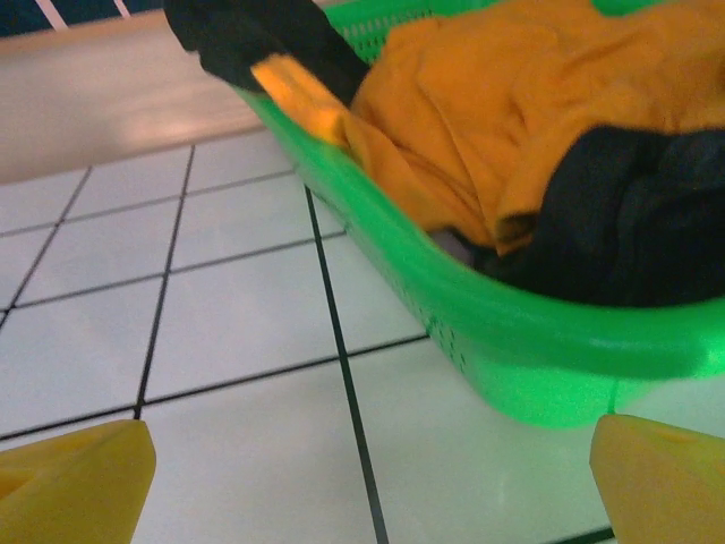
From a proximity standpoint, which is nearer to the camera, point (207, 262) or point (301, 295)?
point (301, 295)

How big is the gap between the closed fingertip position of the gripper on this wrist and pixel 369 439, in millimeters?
97

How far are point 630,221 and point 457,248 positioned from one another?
0.259 feet

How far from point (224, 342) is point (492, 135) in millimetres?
165

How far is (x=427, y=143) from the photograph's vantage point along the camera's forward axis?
0.199m

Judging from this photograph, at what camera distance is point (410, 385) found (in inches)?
7.89

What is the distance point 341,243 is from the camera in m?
0.285

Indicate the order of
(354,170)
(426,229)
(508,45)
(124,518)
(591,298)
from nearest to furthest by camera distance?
(124,518), (591,298), (354,170), (426,229), (508,45)

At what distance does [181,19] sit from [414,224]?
275 millimetres

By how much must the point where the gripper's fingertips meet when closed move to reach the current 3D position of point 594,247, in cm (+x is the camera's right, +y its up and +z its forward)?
(5.2, 4.1, 1.1)

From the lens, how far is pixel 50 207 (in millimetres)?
377

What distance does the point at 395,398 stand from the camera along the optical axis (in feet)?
0.646

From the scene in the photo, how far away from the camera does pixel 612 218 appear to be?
0.336 ft

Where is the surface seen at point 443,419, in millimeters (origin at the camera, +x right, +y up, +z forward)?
(34, -60, 186)

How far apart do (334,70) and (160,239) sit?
0.167m

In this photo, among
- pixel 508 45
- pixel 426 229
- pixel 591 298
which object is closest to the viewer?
pixel 591 298

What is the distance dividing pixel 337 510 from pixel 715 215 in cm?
14.8

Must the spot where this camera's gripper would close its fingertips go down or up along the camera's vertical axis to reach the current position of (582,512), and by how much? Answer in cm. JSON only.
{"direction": "down", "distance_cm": 4.7}

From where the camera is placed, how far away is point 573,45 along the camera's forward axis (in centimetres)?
22.1

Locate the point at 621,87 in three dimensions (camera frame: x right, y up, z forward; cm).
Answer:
(8.0, 5.8, 13.6)

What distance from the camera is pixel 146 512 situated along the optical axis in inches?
6.80

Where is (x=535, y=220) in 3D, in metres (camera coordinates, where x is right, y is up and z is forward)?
(0.052, 0.017, 0.134)

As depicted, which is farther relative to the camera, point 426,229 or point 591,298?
point 426,229

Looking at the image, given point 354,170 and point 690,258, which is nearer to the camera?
point 690,258

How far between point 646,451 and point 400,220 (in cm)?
7.8

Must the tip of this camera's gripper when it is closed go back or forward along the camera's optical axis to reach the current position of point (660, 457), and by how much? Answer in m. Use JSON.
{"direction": "back", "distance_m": 0.020}

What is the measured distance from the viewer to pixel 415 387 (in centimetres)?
20.0
